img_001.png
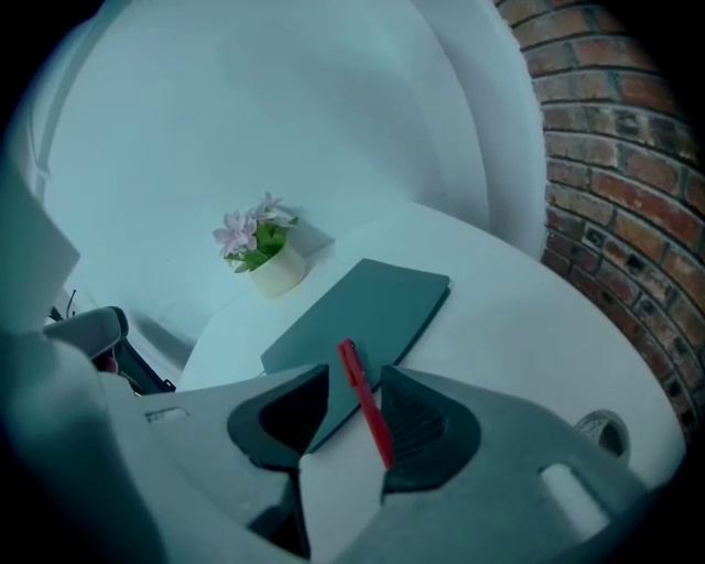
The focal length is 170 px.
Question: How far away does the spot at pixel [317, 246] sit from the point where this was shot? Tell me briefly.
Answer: Depth: 17.7in.

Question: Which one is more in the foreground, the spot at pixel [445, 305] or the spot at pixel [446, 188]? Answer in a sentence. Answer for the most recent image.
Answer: I'd say the spot at pixel [445, 305].

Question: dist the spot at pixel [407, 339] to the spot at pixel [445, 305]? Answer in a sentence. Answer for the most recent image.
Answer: It comes to 2.2in.

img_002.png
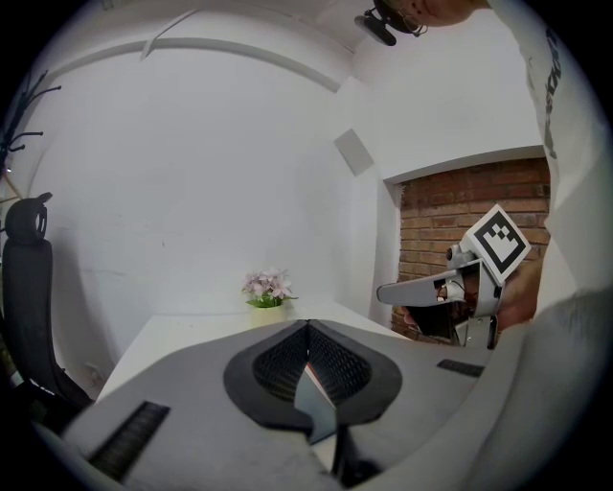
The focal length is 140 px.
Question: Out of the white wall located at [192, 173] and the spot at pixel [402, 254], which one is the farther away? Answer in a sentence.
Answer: That's the spot at pixel [402, 254].

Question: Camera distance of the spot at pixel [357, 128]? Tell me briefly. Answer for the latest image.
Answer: Approximately 23.8in.

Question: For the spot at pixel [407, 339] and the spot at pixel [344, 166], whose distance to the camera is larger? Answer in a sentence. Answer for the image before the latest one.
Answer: My answer is the spot at pixel [344, 166].

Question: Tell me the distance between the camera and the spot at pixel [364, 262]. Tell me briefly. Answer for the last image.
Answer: 28.4in or so.

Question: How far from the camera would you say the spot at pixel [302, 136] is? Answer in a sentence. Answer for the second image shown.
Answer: The camera is 24.7in from the spot at pixel [302, 136].

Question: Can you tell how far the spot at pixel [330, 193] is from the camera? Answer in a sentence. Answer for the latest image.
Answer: I'd say 28.3in.

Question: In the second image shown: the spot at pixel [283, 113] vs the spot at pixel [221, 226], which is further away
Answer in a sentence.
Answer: The more distant is the spot at pixel [283, 113].

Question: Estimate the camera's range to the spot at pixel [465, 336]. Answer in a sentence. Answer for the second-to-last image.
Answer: It's roughly 5.1in from the lens.

